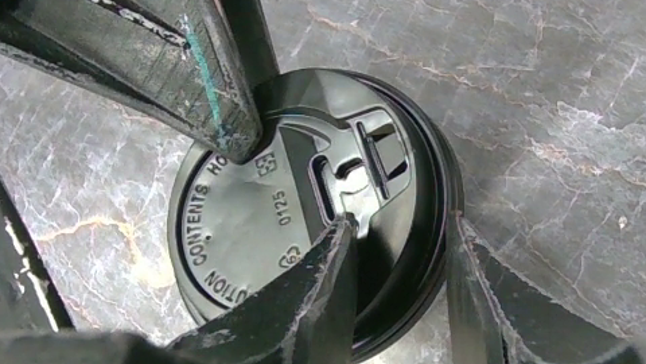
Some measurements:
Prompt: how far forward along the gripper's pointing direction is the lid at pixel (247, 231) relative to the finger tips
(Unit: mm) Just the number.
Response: 12

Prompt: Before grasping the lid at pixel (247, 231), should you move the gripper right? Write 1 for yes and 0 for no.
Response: 0

